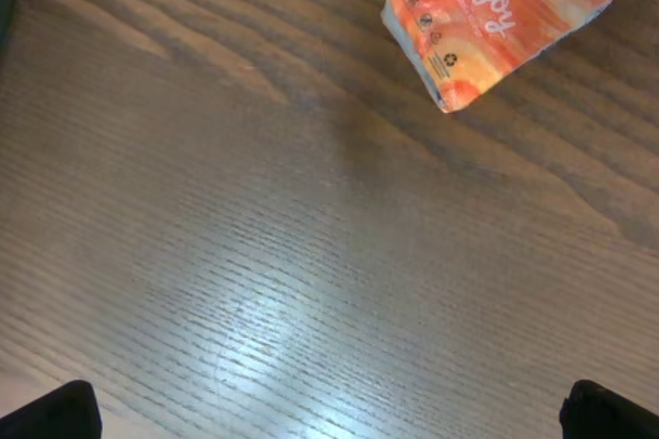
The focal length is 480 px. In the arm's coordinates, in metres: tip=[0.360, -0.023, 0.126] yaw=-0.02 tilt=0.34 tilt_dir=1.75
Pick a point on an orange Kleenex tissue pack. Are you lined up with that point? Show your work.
Orange Kleenex tissue pack: at (472, 21)
Where the gripper would land: (344, 275)
Gap right in the picture ≈ 0.047 m
Gap up in the picture ≈ 0.104 m
Picture right, in the arm's axes = (cos(yaw), sin(yaw)) = (cos(-0.02), sin(-0.02)) = (1.000, -0.020)
Picture up, in the arm's axes = (-sin(yaw), cos(yaw)) = (0.020, 1.000)
Move = gap right × picture right + gap up × picture up = 0.047 × (1.000, -0.020) + 0.104 × (0.020, 1.000) = (0.049, 0.103) m
Goal = tip + move = (0.360, -0.023) + (0.049, 0.103) = (0.409, 0.080) m
Distance to move = √(0.049² + 0.103²) = 0.114 m
Lined up (within 0.02 m)? 0.114 ≥ 0.02, so no
